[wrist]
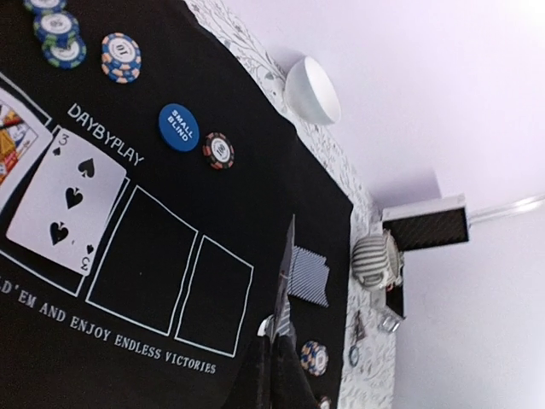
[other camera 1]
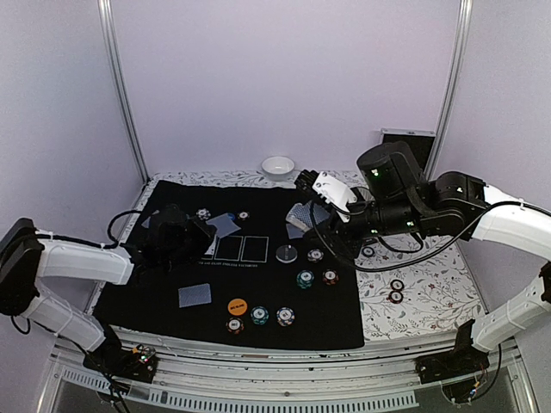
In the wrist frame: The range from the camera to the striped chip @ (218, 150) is 28.9 cm.
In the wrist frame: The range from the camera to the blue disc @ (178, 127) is 25.3 cm.
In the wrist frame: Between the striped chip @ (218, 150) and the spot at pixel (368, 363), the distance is 49.3 cm.
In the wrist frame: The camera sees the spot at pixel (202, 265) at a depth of 24.4 cm.
